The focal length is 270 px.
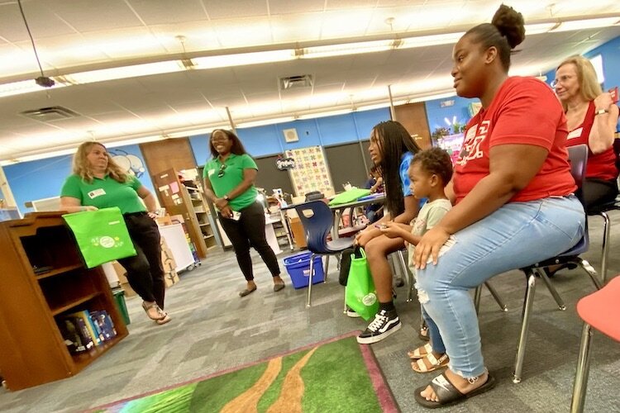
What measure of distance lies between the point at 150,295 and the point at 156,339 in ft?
1.31

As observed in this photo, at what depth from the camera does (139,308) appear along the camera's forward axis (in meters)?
3.13

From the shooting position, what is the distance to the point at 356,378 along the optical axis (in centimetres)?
110

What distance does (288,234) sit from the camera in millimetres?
4871

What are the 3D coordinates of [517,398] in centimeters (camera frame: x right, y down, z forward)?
(65, 61, 85)

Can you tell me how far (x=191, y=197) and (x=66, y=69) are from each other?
348cm

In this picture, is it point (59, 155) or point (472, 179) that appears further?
point (59, 155)

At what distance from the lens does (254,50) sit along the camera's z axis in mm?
3814

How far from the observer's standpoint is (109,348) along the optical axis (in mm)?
2066

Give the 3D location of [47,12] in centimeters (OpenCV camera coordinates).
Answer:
(-259, -192, 268)

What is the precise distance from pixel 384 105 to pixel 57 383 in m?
8.22

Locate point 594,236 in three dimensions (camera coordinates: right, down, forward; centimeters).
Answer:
(224, 24, 213)

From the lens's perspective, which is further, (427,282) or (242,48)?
(242,48)

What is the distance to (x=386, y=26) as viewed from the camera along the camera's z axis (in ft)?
13.5

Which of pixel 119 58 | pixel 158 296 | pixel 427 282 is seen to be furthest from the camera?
pixel 119 58

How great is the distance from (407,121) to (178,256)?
7.11 metres

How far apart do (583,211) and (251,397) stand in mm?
1362

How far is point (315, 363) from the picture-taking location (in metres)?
1.27

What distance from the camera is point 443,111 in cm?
823

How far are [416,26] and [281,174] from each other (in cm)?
456

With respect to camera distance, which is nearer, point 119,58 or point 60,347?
point 60,347

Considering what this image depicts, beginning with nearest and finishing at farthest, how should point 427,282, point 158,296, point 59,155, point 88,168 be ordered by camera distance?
point 427,282
point 88,168
point 158,296
point 59,155

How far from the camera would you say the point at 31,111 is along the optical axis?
14.1ft
